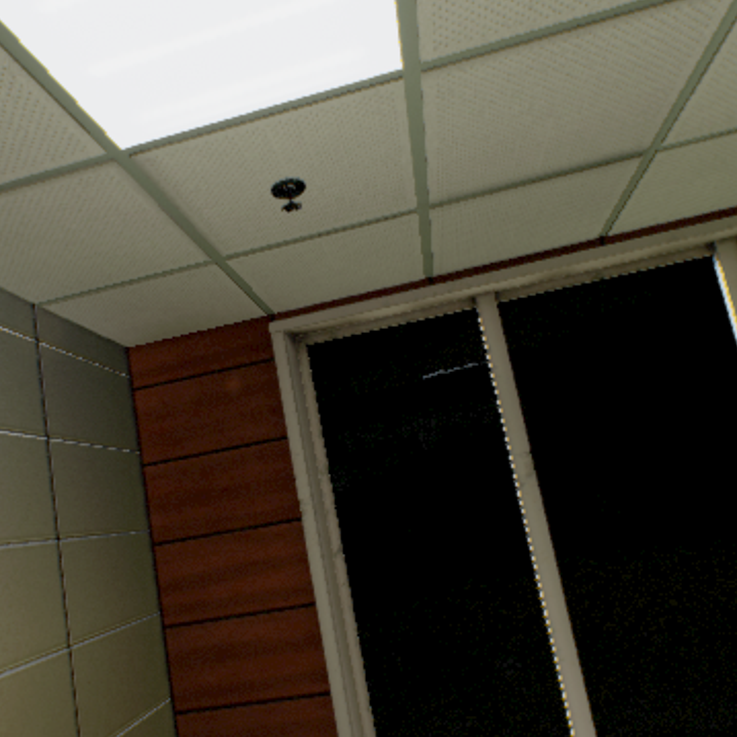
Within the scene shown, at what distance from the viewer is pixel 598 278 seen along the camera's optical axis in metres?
4.13

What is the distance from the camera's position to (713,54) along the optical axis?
244 centimetres

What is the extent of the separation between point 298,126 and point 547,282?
232 cm

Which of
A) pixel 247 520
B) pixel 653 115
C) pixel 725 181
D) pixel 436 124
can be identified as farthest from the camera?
pixel 247 520

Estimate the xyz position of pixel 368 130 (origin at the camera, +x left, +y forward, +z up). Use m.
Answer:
(0.01, 2.39, 0.84)

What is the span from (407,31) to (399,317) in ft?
7.67

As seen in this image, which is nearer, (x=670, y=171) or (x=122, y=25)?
(x=122, y=25)

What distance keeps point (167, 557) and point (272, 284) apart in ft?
5.93

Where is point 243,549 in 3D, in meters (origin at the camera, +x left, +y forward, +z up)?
(0.77, 3.88, -1.11)

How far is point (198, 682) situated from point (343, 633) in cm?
92

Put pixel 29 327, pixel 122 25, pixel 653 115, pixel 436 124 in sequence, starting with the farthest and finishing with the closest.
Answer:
pixel 29 327
pixel 653 115
pixel 436 124
pixel 122 25

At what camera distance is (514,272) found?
400cm

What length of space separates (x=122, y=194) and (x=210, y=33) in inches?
33.6

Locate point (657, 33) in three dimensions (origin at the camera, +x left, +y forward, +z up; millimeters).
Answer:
(-902, 2234, 1049)

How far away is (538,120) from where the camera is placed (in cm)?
258

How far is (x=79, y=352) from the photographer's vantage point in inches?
142

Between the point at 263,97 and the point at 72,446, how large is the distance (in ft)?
7.00

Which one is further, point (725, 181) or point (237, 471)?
point (237, 471)

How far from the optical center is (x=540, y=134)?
8.81ft

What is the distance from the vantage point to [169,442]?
4.07 metres

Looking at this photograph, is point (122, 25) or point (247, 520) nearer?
point (122, 25)

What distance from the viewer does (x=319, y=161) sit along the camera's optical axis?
2.52m

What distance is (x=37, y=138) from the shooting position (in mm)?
2026
